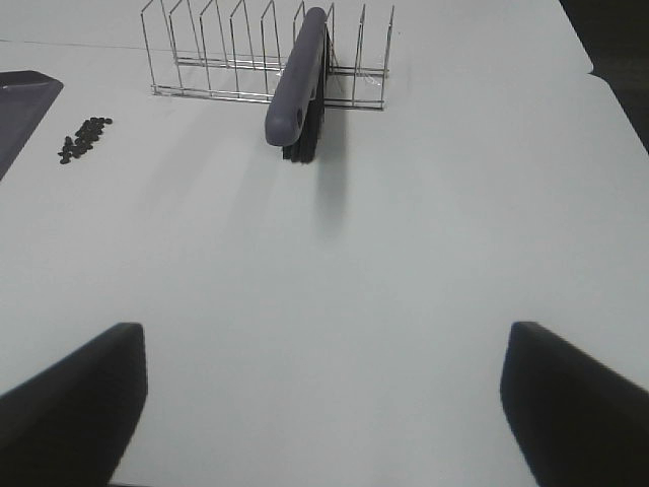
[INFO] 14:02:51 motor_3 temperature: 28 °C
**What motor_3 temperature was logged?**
28 °C

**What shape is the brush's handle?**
It is long and narrow with rounded ends.

**What depth would a depth sensor at the camera report for the beans at (84,138) in mm? Leave out the unit.**
589

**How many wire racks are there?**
One wire rack.

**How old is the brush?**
Can't tell from the photo.

